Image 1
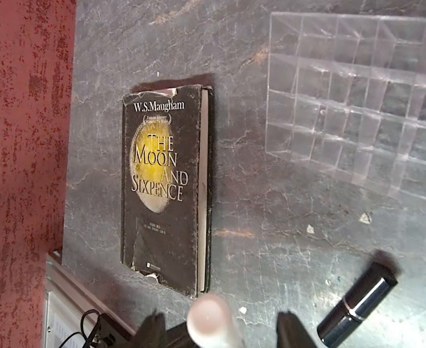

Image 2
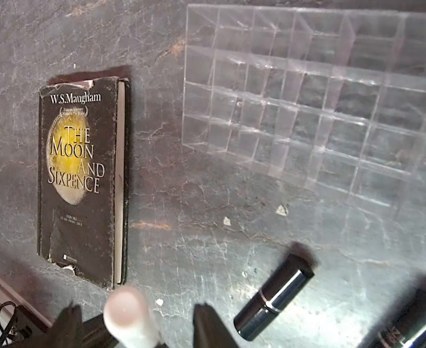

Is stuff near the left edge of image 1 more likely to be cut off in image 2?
yes
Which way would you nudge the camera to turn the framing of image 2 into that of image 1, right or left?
left
